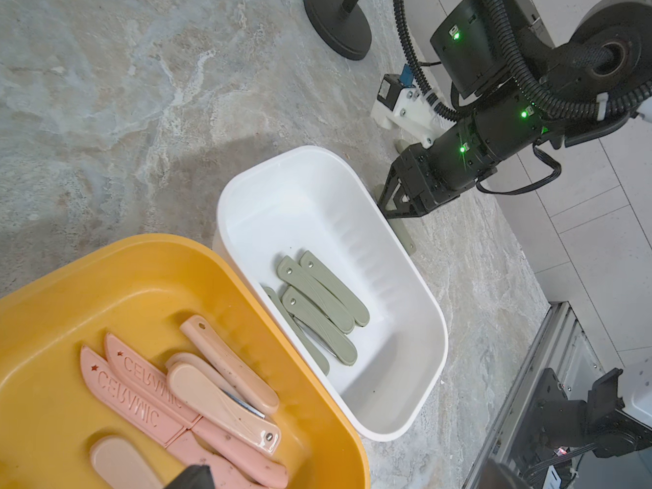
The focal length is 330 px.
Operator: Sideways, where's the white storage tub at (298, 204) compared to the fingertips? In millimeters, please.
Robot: left by 57 mm
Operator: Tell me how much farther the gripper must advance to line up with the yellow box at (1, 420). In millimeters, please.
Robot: 73 mm
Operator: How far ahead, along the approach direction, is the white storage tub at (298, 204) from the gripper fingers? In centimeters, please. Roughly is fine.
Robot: 29 cm
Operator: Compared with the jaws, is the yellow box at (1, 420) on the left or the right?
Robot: left
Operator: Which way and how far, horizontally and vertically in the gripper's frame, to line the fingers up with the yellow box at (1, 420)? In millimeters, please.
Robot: left by 201 mm, down by 61 mm
